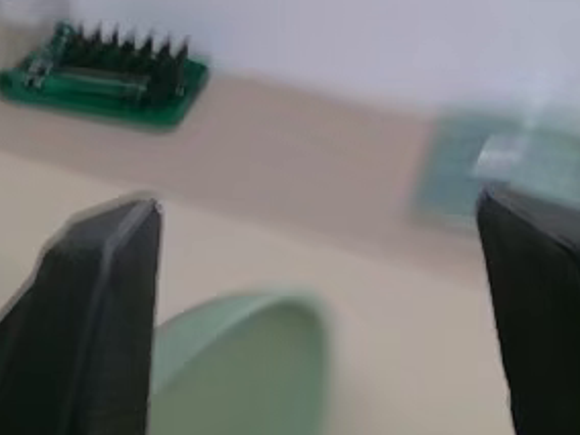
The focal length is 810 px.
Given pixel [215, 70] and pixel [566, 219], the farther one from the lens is pixel [215, 70].
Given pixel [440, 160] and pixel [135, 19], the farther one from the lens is pixel [135, 19].
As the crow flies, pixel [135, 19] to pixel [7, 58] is 117 mm.
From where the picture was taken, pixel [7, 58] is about 681 mm away.
